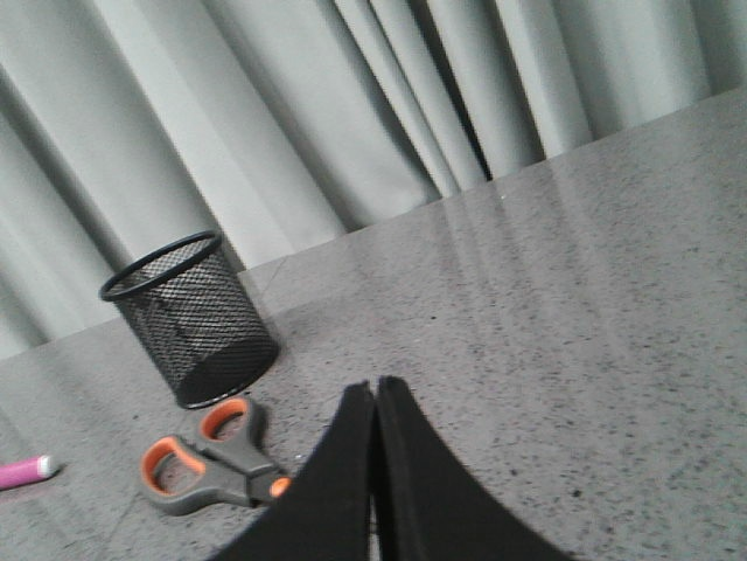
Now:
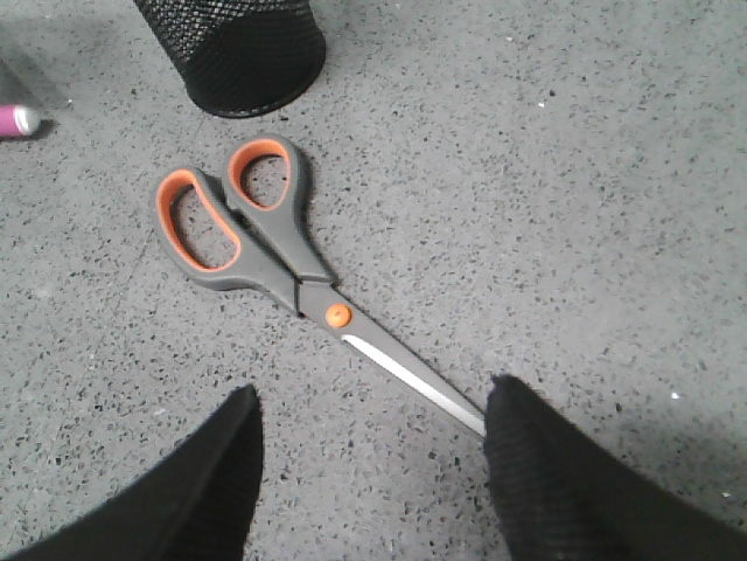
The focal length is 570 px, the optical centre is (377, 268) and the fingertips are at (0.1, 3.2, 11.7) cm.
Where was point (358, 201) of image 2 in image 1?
[301, 419]
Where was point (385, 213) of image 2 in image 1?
[322, 418]
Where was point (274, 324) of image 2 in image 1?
[231, 520]
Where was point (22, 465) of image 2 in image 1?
out of view
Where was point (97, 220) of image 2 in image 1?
[92, 503]
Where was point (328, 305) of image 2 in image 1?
[272, 482]
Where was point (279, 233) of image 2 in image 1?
[235, 450]
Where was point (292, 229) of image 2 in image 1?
[245, 444]
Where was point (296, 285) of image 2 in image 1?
[247, 480]
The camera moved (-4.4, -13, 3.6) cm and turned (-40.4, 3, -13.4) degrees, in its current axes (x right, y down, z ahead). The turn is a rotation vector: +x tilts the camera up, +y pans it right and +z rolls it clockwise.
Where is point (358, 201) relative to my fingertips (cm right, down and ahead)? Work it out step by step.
Same point in image 1: (301, 419)
Lens distortion: small
With the camera's turn undone = (301, 419) rotated by (40.4, -3, 13.4) degrees = (277, -31)
Shift in y = -31 - 201 = -232 px
Pixels from centre = -31 - 268 = -299 px
Depth = (focal length * move down - pixels from centre * move ahead) / shift = (570 * (-13) - (-299) * 3.6) / (-232) = (-7410 - (-1076.4)) / (-232) = -6333.6 / (-232) = 27.3 cm
Right of the camera = (x - centre x) * depth / focal length = (358 - 377) * 27.3 / 570 = -0.9 cm
Down from the camera = (y - centre y) * depth / focal length = (201 - 268) * 27.3 / 570 = -3.2 cm
From the fingertips = (right, down, depth) - fingertips = (-0.9, -3.2, 27.3) - (0.1, 3.2, 11.7) = (-1.0, -6.4, 15.6) cm
Between the fingers? no
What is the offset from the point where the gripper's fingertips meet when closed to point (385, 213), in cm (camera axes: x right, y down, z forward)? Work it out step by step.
Same point in image 1: (322, 418)
Lens distortion: small
With the camera's turn undone = (322, 418) rotated by (40.4, -3, 13.4) degrees = (300, -26)
Shift in y = -26 - 213 = -239 px
Pixels from centre = -26 - 268 = -294 px
Depth = (focal length * move down - pixels from centre * move ahead) / shift = (570 * (-13) - (-294) * 3.6) / (-239) = (-7410 - (-1058.4)) / (-239) = -6351.6 / (-239) = 26.6 cm
Right of the camera = (x - centre x) * depth / focal length = (385 - 377) * 26.6 / 570 = 0.4 cm
Down from the camera = (y - centre y) * depth / focal length = (213 - 268) * 26.6 / 570 = -2.6 cm
From the fingertips = (right, down, depth) - fingertips = (0.4, -2.6, 26.6) - (0.1, 3.2, 11.7) = (0.3, -5.8, 14.9) cm
Between the fingers? no
